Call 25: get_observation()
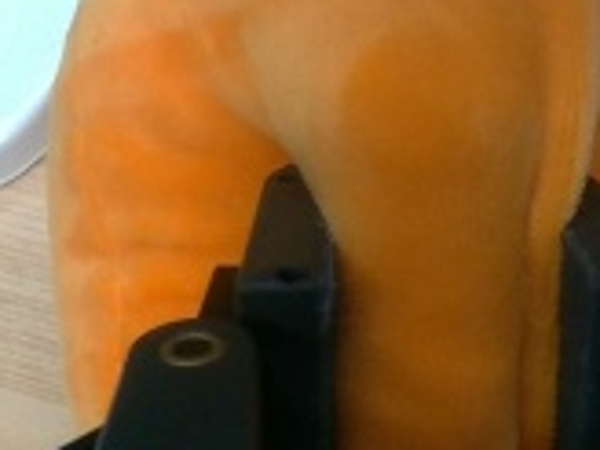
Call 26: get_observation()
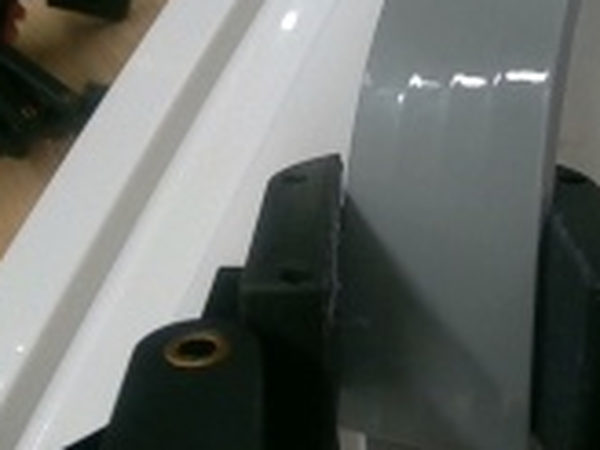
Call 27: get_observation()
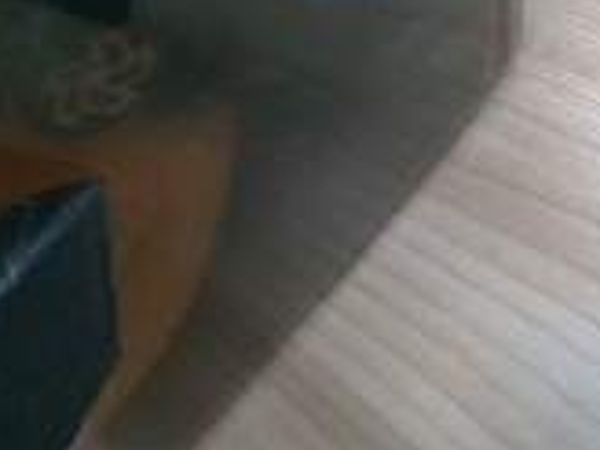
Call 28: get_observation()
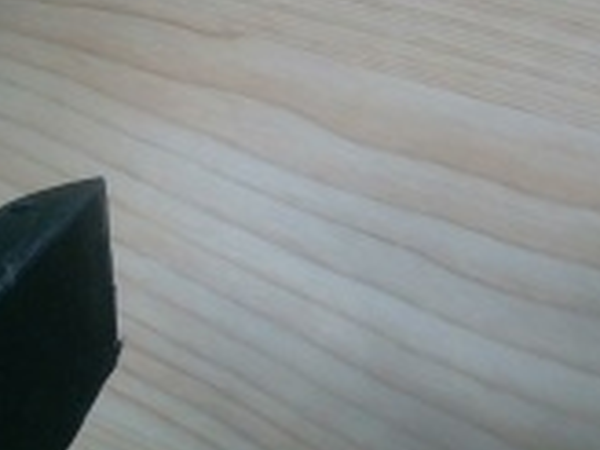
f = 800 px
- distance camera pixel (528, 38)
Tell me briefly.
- Looks like 17.0 centimeters.
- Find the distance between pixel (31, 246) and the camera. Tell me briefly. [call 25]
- Its depth is about 19.7 centimeters.
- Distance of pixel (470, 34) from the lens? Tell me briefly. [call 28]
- Estimated at 17.3 centimeters.
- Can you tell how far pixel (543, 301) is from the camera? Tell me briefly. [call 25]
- Pixel (543, 301) sits about 8.6 centimeters away.
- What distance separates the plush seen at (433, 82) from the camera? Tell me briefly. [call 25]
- Somewhere near 8.2 centimeters.
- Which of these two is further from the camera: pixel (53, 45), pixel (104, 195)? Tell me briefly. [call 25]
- The farther one is pixel (53, 45).
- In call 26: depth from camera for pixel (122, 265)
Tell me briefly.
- Close to 19.7 centimeters.
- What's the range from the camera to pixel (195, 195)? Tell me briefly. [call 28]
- It's roughly 16.2 centimeters from the lens.
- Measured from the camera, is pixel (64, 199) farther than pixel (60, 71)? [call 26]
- no
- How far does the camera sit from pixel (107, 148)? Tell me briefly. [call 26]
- The depth is 21.0 centimeters.
